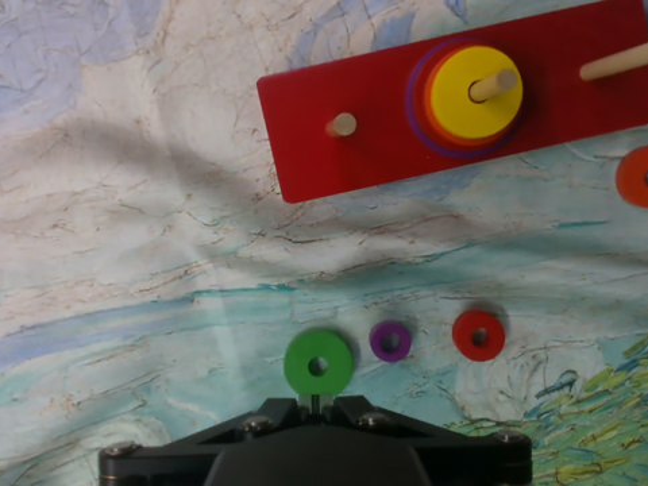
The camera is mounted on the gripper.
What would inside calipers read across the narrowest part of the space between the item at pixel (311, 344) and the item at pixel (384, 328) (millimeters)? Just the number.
10
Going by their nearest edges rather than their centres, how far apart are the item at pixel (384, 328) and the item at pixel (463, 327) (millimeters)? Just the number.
21
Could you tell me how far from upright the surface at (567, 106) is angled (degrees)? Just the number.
89
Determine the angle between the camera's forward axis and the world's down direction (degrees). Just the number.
7
